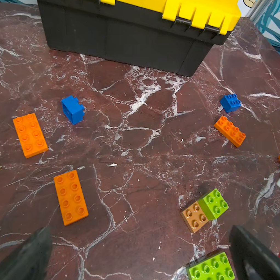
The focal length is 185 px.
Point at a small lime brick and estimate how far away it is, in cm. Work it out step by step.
Location: (215, 204)
Endpoints: (203, 211), (223, 199)
Size in pixels = √((223 − 203)² + (211 − 199)²) = 23 px
Actual size ≈ 3.7 cm
Depth = focal length × actual size / size in pixels = 185 × 3.7 / 23 = 29.8 cm
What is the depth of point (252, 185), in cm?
35.0
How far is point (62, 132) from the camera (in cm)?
30.7
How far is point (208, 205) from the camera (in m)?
0.280
